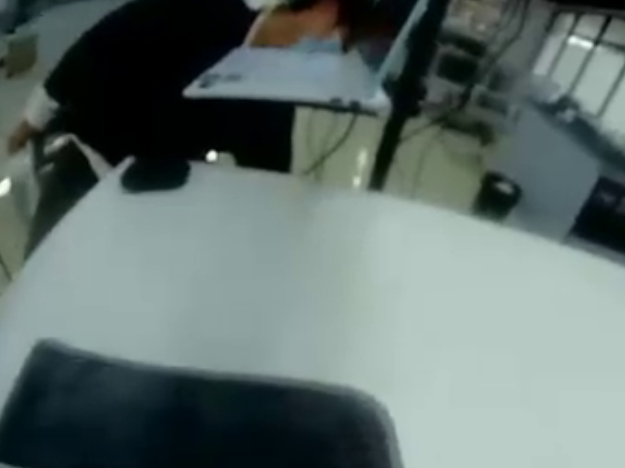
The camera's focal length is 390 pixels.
viewer distance to point (566, 163) (inches) = 71.7
point (566, 163) to the white table near (517, 328) dist (inches) = 76.0
depth reading for the white table near (517, 328) (inches) = 14.3
shallower of point (554, 417) and point (406, 13) = point (554, 417)
